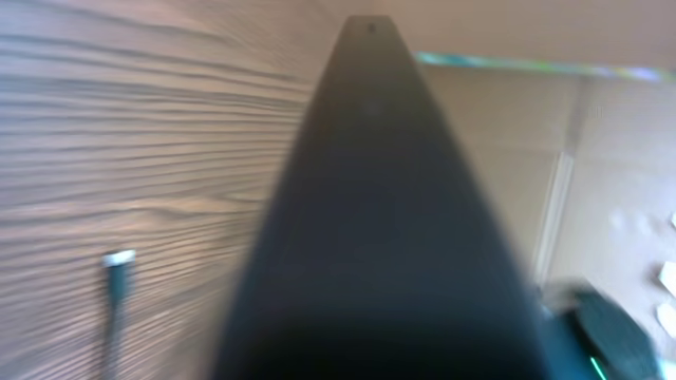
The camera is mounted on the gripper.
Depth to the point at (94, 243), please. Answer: Roughly 18.4 centimeters.
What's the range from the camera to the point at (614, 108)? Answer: Roughly 88.9 centimeters.
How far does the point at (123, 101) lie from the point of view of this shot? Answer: Roughly 18.5 centimeters.
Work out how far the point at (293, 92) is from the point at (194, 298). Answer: Roughly 21.4 centimeters.
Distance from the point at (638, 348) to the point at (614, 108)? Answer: Roughly 88.7 centimeters.
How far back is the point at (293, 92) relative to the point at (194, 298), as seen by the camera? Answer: Roughly 8.3 centimeters.
